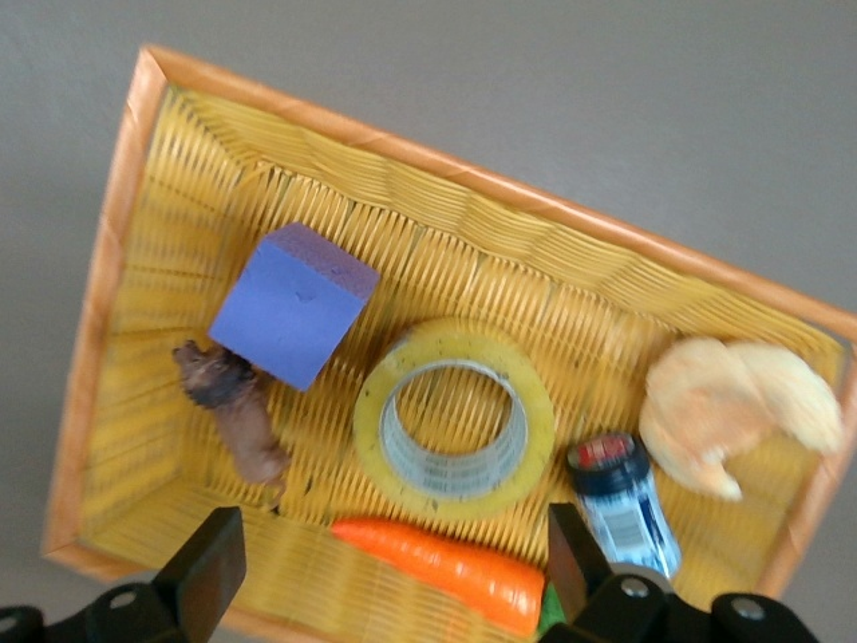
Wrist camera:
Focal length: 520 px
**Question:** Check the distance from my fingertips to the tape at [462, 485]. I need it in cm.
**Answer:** approx 14.6cm

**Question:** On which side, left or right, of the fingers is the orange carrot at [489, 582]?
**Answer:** Right, no doubt.

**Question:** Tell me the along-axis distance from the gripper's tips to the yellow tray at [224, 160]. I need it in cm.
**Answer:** About 14.2cm.

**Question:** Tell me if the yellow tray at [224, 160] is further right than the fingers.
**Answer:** No.

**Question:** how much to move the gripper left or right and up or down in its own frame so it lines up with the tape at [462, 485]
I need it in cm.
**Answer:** The in-plane displacement from the gripper axis to the tape at [462, 485] amounts to 3.0cm to the right and 5.1cm down.

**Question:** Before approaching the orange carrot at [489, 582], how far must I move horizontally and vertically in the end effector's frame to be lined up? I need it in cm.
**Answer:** It's 4.9cm to the right and 12.2cm down in the gripper's frame.

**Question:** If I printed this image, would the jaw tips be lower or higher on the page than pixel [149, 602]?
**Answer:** In the image, the jaw tips appear higher than pixel [149, 602].

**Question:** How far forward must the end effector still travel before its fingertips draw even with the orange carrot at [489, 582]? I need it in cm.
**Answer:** Around 14.9cm to go.

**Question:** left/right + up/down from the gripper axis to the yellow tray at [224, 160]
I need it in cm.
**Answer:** To line the gripper up with the yellow tray at [224, 160] in its own frame, it should move 10.4cm to the left and 13.6cm up.

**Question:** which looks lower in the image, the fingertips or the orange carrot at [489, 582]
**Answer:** The orange carrot at [489, 582] is lower in the image.

